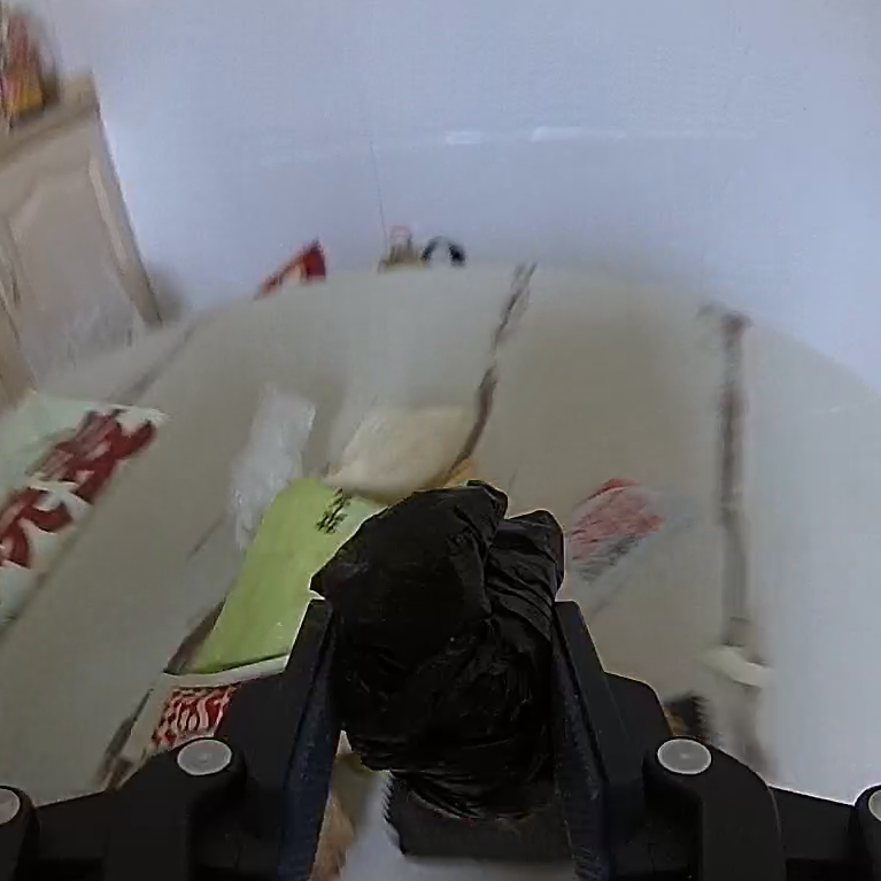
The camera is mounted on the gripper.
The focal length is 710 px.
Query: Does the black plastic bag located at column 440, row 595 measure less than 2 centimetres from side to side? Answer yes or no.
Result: no
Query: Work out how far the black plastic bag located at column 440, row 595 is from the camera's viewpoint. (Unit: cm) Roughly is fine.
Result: It's 10 centimetres away.
